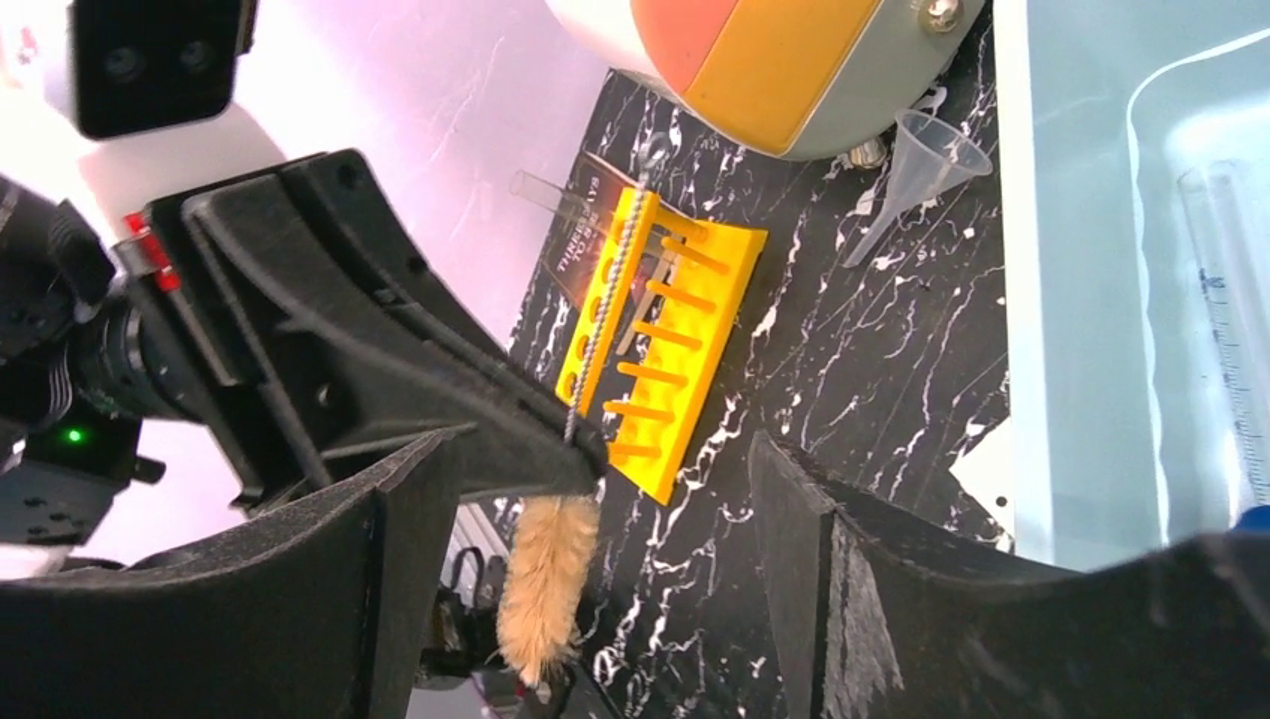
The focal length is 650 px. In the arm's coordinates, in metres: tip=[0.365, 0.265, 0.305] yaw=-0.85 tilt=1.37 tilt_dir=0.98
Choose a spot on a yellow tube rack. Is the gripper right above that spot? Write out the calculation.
Yellow tube rack: at (716, 247)
Where the gripper would land: (1063, 529)
Error right in the image ≈ -0.195 m
Error up in the image ≈ 0.243 m
Image right, in the arm's axes = (cos(yaw), sin(yaw)) = (cos(-0.85), sin(-0.85)) = (0.660, -0.751)
Image up, in the arm's axes = (-sin(yaw), cos(yaw)) = (0.751, 0.660)
Move = error right × image right + error up × image up = -0.195 × (0.660, -0.751) + 0.243 × (0.751, 0.660) = (0.054, 0.307) m
New position = tip + move = (0.365, 0.265) + (0.054, 0.307) = (0.419, 0.572) m
Length of the move = √(0.054² + 0.307²) = 0.312 m
Lined up (within 0.02 m)? 0.312 ≥ 0.02, so no
